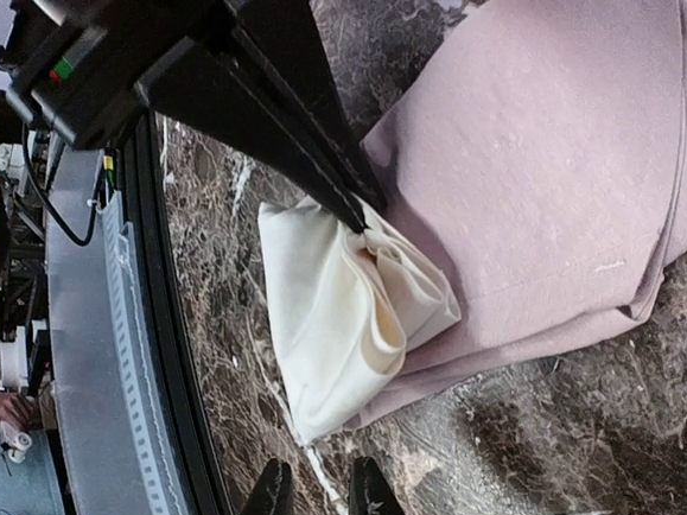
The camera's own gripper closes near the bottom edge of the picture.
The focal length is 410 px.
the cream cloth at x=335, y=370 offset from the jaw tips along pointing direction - 2.6 cm.
